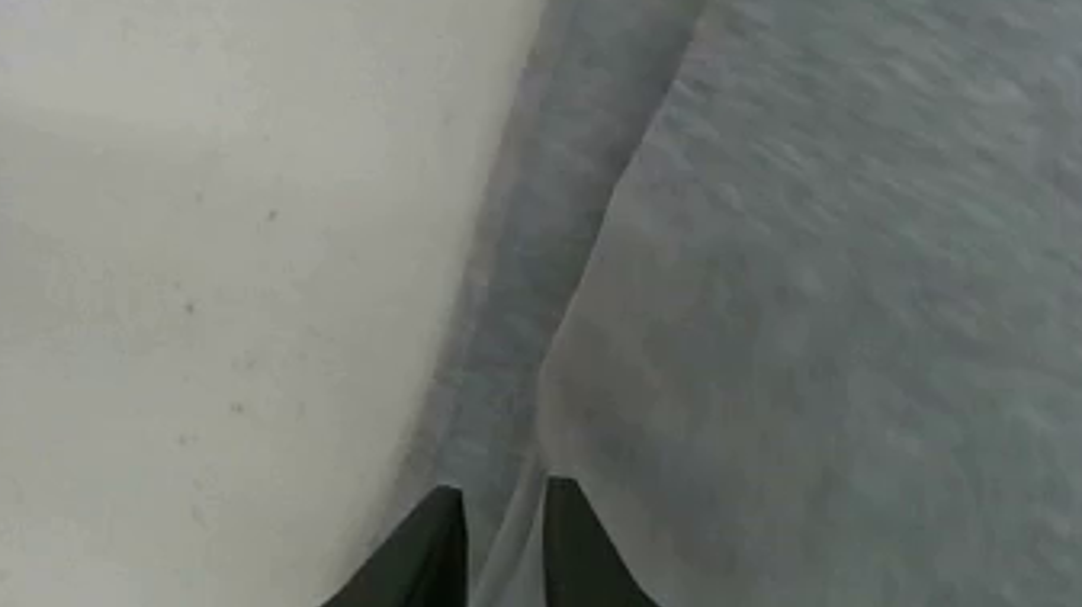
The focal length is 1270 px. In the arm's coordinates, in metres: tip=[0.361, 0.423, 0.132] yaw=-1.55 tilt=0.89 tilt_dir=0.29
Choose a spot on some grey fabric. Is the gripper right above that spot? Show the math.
Grey fabric: at (1057, 345)
Where the gripper would land: (672, 440)
Offset right in the picture: about 0.066 m
Offset up in the picture: about 0.017 m
Picture right, in the arm's axes = (cos(yaw), sin(yaw)) = (cos(-1.55), sin(-1.55)) = (0.021, -1.000)
Picture up, in the arm's axes = (-sin(yaw), cos(yaw)) = (1.000, 0.021)
Move = offset right * picture right + offset up * picture up = 0.066 * (0.021, -1.000) + 0.017 * (1.000, 0.021) = (0.018, -0.066) m
Goal = tip + move = (0.361, 0.423) + (0.018, -0.066) = (0.379, 0.357) m
Distance to move = sqrt(0.018^2 + (-0.066)^2) = 0.068 m
Lined up (within 0.02 m)? 0.068 >= 0.02, so no
